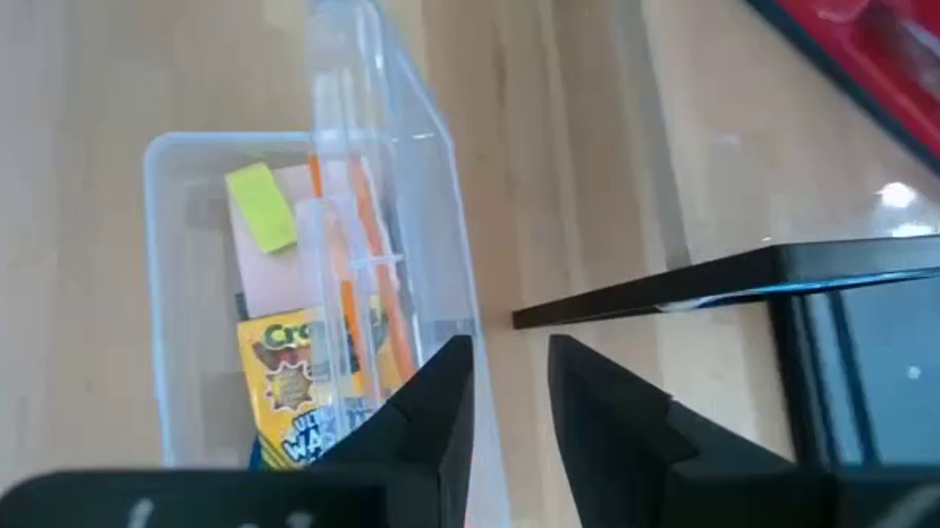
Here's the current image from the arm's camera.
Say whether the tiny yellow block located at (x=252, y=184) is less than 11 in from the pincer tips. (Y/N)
Y
